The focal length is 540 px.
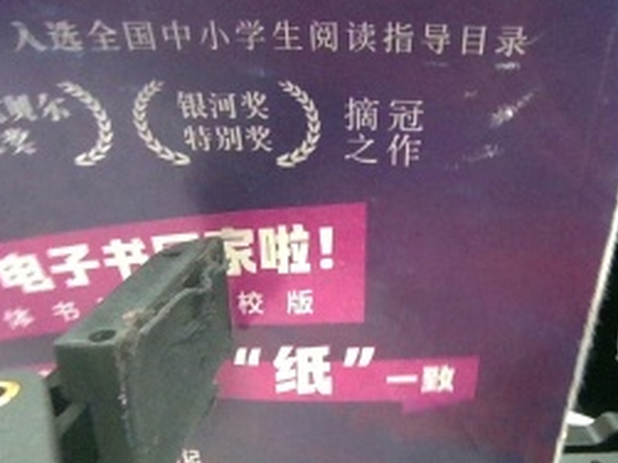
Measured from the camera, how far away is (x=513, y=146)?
0.114 m

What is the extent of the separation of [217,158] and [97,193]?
0.096 feet

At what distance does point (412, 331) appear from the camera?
13.4 cm

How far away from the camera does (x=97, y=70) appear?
4.60 inches

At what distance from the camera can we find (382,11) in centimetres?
10.6

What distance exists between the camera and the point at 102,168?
0.125m

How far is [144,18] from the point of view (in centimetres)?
11.2

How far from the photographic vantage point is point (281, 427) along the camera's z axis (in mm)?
149

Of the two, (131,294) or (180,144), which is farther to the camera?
(180,144)

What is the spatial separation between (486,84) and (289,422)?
0.101m

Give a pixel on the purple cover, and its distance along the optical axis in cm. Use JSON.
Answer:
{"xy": [259, 190], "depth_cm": 12.4}

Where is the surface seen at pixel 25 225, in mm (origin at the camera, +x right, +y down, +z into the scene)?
(-65, -1, 132)

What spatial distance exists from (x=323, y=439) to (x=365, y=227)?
6.5 centimetres

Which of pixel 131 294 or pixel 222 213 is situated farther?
pixel 222 213

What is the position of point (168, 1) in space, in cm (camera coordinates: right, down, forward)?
(-2.7, -4.6, 11.0)

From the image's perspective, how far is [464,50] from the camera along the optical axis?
108 millimetres

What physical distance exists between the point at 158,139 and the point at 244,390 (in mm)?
63
